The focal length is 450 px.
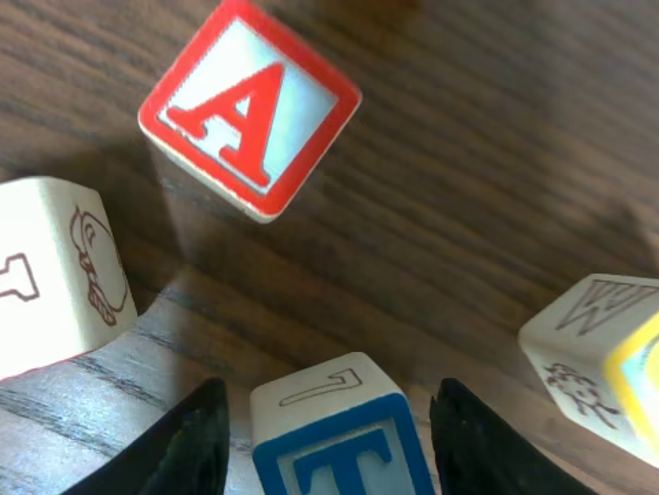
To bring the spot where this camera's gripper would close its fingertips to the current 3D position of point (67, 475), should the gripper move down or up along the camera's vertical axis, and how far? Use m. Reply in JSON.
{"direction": "down", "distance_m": 0.018}

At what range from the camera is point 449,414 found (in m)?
0.083

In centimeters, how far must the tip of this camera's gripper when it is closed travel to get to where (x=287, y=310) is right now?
2.5

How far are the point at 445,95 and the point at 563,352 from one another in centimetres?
6.9

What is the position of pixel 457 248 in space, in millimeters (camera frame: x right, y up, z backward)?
(33, 0, -116)

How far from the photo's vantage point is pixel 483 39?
0.382ft

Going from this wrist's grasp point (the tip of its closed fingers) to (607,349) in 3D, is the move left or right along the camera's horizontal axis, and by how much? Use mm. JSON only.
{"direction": "right", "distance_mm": 59}

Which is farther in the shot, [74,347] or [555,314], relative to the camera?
[555,314]

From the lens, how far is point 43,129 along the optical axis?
98 millimetres

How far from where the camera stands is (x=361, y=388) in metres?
0.086

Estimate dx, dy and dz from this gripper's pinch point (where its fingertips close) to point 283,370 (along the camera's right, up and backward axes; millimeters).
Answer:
(-10, 4, -14)

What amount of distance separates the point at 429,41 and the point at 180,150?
0.240ft

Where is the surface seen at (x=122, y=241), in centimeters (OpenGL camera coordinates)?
(-4.7, 0.1, -10.2)

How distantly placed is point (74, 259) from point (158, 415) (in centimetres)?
4.8

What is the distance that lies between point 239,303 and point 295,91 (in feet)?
0.171

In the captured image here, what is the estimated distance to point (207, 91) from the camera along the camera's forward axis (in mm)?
75

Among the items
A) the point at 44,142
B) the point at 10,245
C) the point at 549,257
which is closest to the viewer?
the point at 10,245

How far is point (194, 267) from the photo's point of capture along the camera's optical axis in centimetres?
10.5

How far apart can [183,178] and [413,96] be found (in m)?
0.061

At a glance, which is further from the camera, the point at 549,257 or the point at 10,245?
the point at 549,257

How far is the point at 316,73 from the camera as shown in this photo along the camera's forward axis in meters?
0.078

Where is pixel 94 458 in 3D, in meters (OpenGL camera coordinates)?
(-0.054, -0.049, -0.102)

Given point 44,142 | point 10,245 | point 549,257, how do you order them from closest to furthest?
1. point 10,245
2. point 44,142
3. point 549,257

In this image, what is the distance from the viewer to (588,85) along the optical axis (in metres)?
0.122

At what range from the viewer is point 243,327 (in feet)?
0.351

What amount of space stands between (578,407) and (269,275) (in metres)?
0.084
